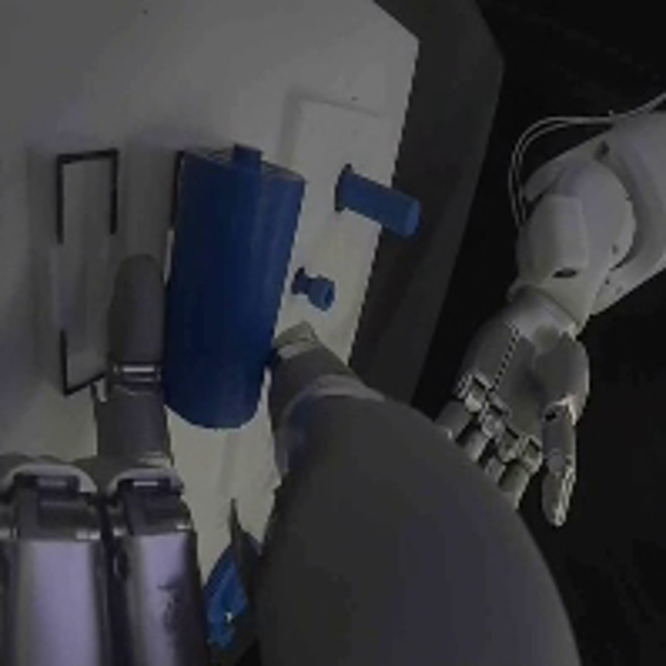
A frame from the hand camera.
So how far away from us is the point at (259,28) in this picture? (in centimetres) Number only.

15.8

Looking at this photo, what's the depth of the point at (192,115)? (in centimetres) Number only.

14.1

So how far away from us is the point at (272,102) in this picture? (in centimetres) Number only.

17.8

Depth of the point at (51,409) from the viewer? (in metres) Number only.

0.122

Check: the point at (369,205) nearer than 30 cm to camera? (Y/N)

Y

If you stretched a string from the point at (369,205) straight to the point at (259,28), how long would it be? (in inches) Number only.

3.8

